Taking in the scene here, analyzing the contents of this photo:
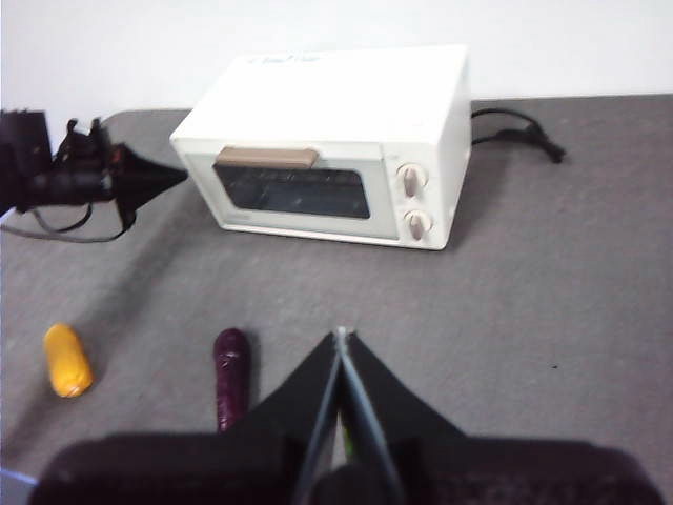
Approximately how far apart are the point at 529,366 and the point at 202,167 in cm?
49.7

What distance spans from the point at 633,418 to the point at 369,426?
19.94 inches

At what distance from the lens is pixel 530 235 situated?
2.169 feet

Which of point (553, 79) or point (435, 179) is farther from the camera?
point (553, 79)

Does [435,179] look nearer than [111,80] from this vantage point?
Yes

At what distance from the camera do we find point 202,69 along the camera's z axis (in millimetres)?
1009

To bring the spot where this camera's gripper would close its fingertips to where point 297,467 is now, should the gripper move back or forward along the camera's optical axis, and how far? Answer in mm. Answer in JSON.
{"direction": "back", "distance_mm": 65}

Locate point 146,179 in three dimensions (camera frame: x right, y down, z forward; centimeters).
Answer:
(-25.5, -9.2, 61.2)

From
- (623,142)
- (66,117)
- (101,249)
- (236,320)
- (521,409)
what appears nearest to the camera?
(521,409)

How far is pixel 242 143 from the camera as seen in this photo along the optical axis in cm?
60.3

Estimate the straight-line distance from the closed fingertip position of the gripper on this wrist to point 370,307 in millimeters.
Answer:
504

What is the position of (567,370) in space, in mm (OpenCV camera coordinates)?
(245, 132, 525)

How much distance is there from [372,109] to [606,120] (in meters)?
0.448

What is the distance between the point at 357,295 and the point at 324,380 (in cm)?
55.7

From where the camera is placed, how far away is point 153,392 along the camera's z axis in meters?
0.616

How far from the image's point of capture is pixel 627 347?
528 millimetres

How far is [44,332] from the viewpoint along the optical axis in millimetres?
724

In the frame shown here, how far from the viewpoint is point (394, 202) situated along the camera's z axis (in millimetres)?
599

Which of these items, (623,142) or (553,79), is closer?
(623,142)

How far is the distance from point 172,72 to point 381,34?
47.3 centimetres

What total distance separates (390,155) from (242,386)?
0.326 m

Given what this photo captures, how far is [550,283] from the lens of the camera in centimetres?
60.3

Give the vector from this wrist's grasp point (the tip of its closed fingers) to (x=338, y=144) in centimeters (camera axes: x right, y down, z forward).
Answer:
(-0.8, -15.2, 42.5)

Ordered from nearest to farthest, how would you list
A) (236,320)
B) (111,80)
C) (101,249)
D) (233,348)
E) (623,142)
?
1. (233,348)
2. (236,320)
3. (623,142)
4. (101,249)
5. (111,80)

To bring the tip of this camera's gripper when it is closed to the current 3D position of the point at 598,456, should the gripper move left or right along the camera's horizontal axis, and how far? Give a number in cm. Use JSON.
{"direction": "right", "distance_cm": 3.0}

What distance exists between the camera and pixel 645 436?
0.467 m

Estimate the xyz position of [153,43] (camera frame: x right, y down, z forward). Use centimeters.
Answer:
(-39.8, -43.1, 98.9)
